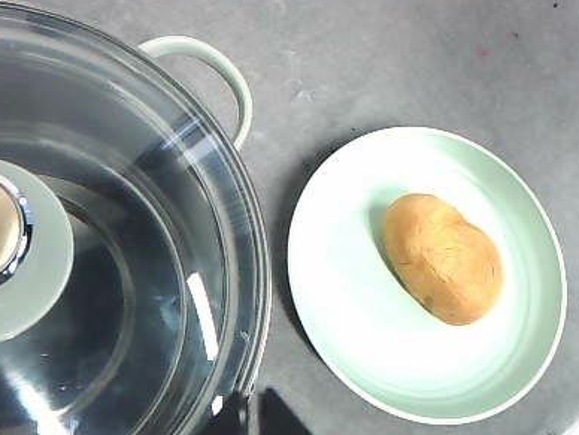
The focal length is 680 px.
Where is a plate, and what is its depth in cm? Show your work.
Pixel: (424, 369)
Edges: (320, 168), (535, 383)
Size in pixels = √((535 − 320)² + (383 − 168)²) = 304 px
Physical size ≈ 20.4 cm
Distance = focal length × physical size ÷ size in pixels = 680 × 20.4 ÷ 304 = 45.6 cm
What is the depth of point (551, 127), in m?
0.542
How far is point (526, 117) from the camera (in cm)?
53.9
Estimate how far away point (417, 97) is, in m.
0.520
